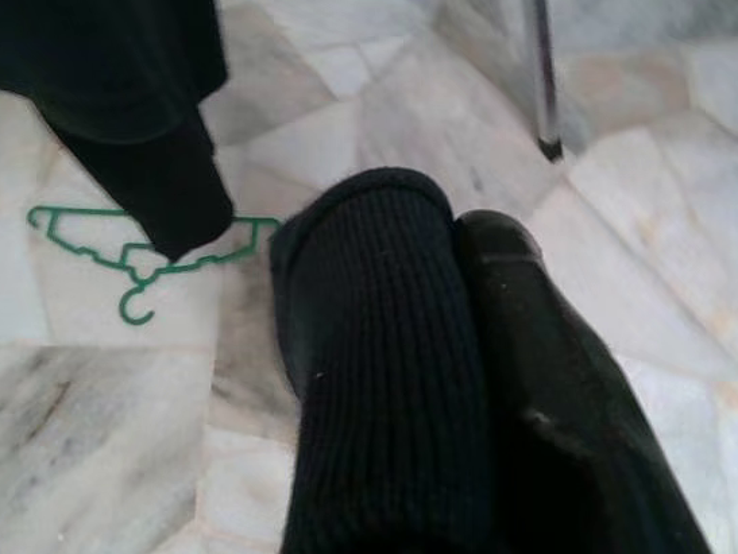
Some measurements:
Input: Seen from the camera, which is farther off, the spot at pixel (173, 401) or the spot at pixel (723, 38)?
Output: The spot at pixel (723, 38).
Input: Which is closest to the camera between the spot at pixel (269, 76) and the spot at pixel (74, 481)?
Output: The spot at pixel (74, 481).
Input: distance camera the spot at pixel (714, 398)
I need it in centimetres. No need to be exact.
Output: About 73 cm.
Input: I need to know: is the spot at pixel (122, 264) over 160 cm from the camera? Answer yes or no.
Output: No.
